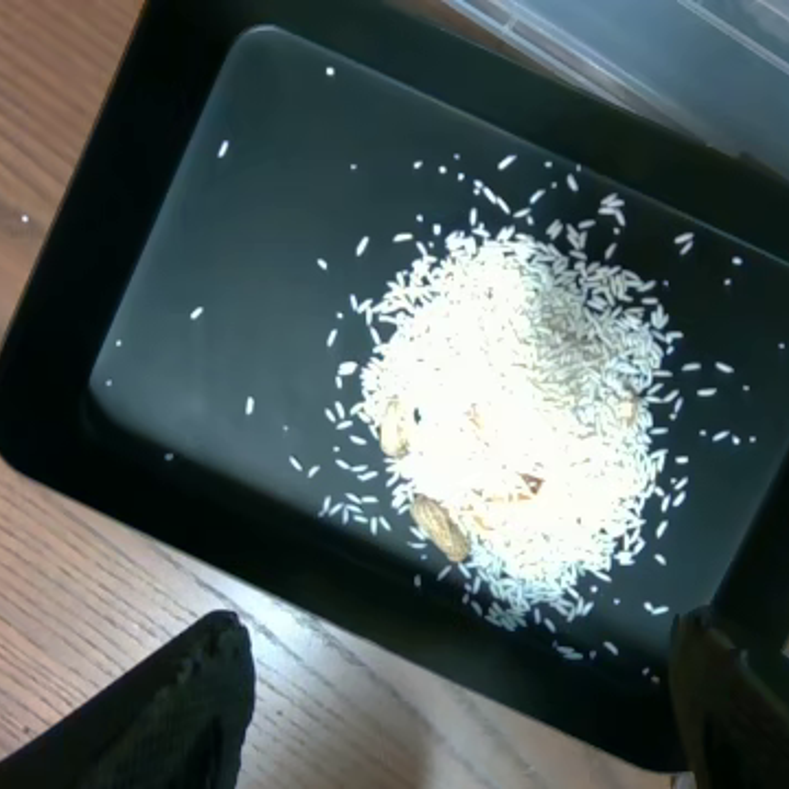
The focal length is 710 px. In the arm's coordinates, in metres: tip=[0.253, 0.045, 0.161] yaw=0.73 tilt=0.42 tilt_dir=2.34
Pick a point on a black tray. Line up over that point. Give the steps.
Black tray: at (329, 86)
Spot straight below the gripper: (460, 473)
Gap right in the image ≈ -0.049 m
Gap up in the image ≈ 0.142 m
Image right, in the arm's axes = (cos(yaw), sin(yaw)) = (cos(0.73), sin(0.73)) = (0.745, 0.667)
Image up, in the arm's axes = (-sin(yaw), cos(yaw)) = (-0.667, 0.745)
Move = gap right × image right + gap up × image up = -0.049 × (0.745, 0.667) + 0.142 × (-0.667, 0.745) = (-0.131, 0.073) m
New position = tip + move = (0.253, 0.045) + (-0.131, 0.073) = (0.122, 0.118) m
Length of the move = √((-0.131)² + 0.073²) = 0.150 m
Lined up already (within 0.02 m)? 0.150 ≥ 0.02, so no
